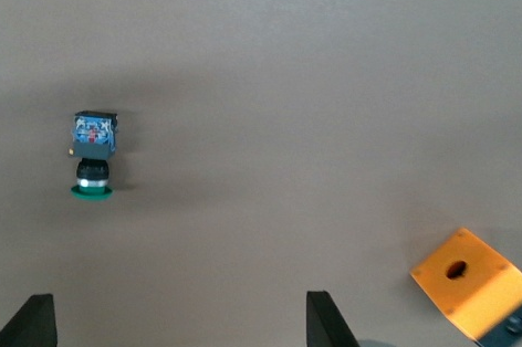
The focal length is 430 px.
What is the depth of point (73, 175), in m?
0.414
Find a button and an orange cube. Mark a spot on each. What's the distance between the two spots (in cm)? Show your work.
Button: pixel (93, 153), depth ≈ 38.1 cm
Orange cube: pixel (480, 294), depth ≈ 36.0 cm
Gap across the image ≈ 35.4 cm
Depth gap = 38.1 − 36.0 = 2.1 cm
Straight-line distance = √(gap across the image² + depth gap²) = √(35.4² + 2.1²) = 35.5 cm
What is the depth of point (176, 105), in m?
0.396
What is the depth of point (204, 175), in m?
0.413
